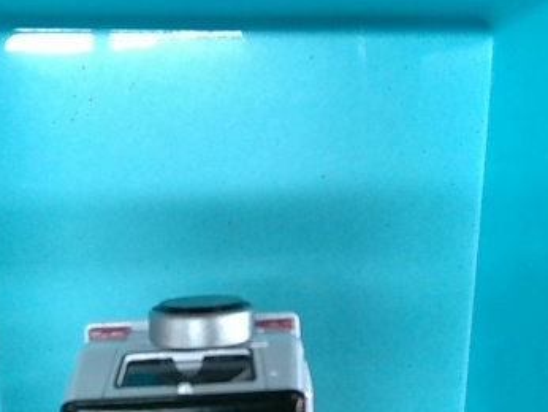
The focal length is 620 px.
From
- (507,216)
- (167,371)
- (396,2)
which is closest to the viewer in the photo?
(167,371)

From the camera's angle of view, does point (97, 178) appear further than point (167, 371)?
Yes

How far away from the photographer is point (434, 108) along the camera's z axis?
271 millimetres

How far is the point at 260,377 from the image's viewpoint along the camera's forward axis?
118 millimetres

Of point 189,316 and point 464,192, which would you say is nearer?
point 189,316

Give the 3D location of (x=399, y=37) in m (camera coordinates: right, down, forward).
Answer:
(0.051, -0.068, 0.263)

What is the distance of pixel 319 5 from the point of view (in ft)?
0.777

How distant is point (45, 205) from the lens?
24.9 cm

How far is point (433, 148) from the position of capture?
27.3 centimetres

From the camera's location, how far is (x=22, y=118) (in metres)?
0.244

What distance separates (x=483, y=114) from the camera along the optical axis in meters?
0.275

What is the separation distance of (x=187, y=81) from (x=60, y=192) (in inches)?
2.70

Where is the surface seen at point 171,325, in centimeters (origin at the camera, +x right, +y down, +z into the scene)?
(-2.2, 2.6, 12.9)

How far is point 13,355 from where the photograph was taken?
10.04 inches

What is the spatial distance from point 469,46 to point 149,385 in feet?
0.695

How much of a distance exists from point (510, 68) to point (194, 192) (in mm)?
138

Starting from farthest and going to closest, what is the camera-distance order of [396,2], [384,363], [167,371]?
[384,363]
[396,2]
[167,371]

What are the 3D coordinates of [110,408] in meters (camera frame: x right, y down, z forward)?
(-0.031, 0.038, 0.110)

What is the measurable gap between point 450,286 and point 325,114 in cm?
9.8

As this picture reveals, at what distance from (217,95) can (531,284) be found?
0.146 metres

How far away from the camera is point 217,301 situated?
0.458 ft

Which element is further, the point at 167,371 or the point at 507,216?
the point at 507,216

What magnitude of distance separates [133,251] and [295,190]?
7.4cm
